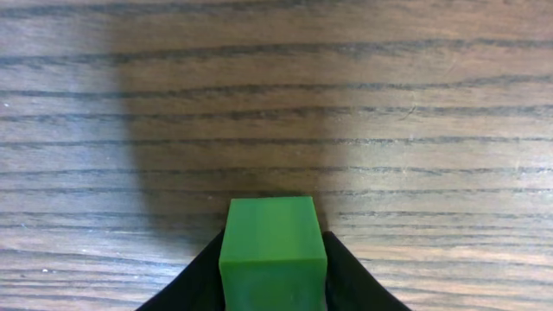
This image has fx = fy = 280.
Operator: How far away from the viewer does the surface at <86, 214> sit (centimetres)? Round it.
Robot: 10 centimetres
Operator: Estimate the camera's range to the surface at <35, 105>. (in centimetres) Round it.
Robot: 8 centimetres
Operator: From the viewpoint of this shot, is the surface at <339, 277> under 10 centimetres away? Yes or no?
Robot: yes
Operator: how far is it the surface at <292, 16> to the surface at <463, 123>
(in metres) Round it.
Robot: 0.06 metres
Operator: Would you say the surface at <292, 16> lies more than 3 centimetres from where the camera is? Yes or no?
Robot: yes
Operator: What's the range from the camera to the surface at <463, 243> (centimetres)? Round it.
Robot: 11 centimetres
